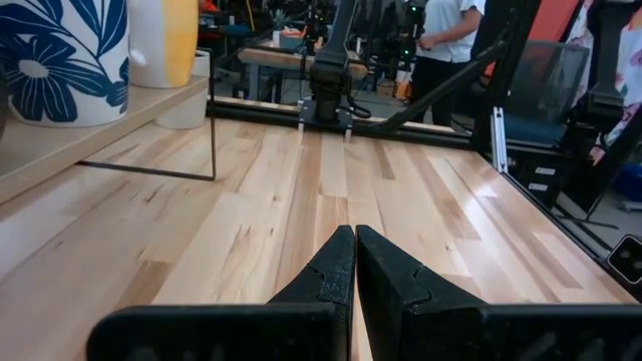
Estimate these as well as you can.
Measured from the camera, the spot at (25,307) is 267 millimetres away.
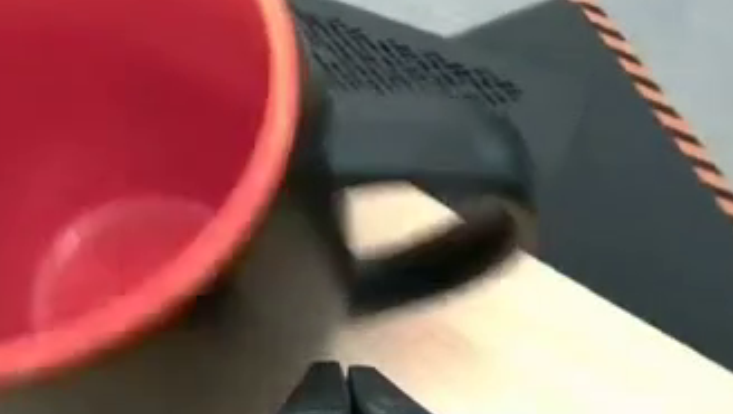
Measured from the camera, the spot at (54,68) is 129 millimetres away.
